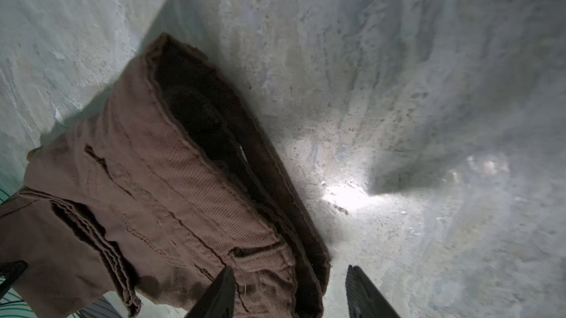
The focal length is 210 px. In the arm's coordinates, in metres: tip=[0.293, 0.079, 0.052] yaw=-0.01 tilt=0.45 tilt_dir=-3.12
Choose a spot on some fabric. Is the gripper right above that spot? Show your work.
Fabric: at (164, 182)
Spot straight below the gripper: (319, 211)
Offset right in the image ≈ -0.072 m
Offset up in the image ≈ 0.027 m
Image right, in the arm's axes = (cos(yaw), sin(yaw)) = (cos(-0.01), sin(-0.01)) = (1.000, -0.010)
Image up, in the arm's axes = (-sin(yaw), cos(yaw)) = (0.010, 1.000)
Move = offset right × image right + offset up × image up = -0.072 × (1.000, -0.010) + 0.027 × (0.010, 1.000) = (-0.072, 0.028) m
New position = tip + move = (0.293, 0.079) + (-0.072, 0.028) = (0.221, 0.107) m
Distance to move = √((-0.072)² + 0.028²) = 0.077 m
Lined up (within 0.02 m)? 0.077 ≥ 0.02, so no
